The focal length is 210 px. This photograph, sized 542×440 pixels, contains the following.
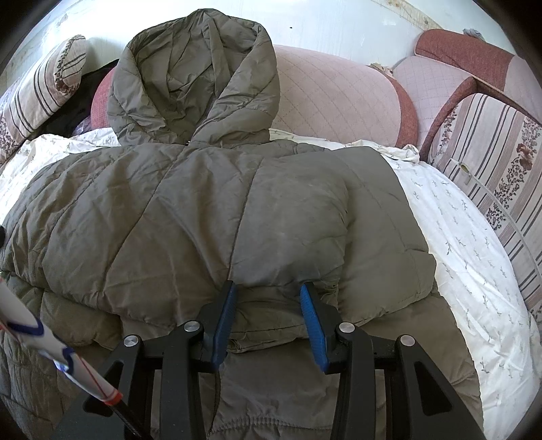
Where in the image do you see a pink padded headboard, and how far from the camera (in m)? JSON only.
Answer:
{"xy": [339, 91], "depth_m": 0.335}

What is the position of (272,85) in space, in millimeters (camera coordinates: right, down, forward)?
(6, -220, 252)

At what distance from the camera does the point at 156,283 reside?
0.097 metres

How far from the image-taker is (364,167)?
0.624ft

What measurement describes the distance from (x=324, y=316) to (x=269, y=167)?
11.7 cm

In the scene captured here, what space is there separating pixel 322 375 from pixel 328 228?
0.090 metres

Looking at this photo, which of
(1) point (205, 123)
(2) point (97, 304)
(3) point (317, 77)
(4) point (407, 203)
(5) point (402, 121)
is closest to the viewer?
(2) point (97, 304)

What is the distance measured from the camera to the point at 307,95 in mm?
330

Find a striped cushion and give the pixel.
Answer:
(491, 162)

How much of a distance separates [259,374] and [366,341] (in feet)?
0.216

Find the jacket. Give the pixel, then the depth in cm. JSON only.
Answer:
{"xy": [169, 210], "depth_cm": 12.7}

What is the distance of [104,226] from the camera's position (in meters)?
0.103

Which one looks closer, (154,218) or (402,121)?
(154,218)

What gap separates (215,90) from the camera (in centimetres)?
26.3

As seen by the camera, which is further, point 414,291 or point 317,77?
point 317,77

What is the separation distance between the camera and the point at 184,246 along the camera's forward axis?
0.116 metres

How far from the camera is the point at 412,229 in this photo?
0.154 m

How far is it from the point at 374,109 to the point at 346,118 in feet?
0.275

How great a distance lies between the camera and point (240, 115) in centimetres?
25.5

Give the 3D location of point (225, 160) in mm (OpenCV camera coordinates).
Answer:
(-34, -59, 157)
